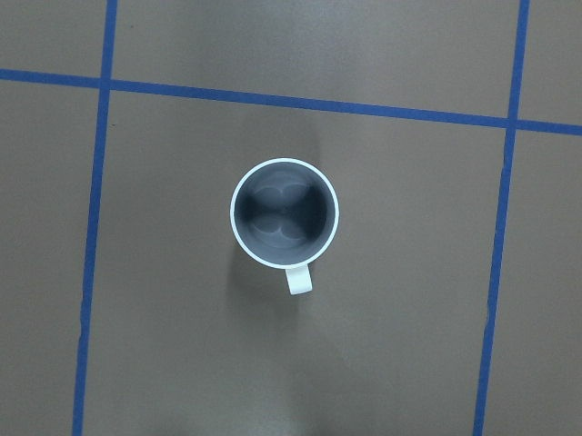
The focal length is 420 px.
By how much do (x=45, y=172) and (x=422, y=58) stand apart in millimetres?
379

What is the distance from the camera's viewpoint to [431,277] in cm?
41.6

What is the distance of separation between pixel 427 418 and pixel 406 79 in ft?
1.105

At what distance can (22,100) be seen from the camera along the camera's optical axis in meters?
0.399

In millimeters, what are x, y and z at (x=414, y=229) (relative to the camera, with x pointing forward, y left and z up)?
(414, -120, -12)

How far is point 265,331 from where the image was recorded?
1.356 ft

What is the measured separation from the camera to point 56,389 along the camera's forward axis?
40.9cm

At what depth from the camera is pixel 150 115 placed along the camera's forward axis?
0.403 metres

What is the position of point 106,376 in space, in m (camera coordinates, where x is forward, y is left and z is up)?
(0.410, 0.181, -0.156)

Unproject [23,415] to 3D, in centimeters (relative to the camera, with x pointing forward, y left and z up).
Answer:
(40.8, 26.3, -19.5)

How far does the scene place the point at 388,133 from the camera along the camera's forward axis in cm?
40.9

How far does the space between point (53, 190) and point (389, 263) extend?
1.094 ft

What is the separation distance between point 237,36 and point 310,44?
0.070 metres

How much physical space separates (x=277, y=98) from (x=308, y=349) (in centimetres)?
24.7

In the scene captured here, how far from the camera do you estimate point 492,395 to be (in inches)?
16.62

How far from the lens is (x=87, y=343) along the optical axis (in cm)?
40.9

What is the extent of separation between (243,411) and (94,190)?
260mm

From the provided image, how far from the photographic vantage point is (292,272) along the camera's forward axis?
0.322m
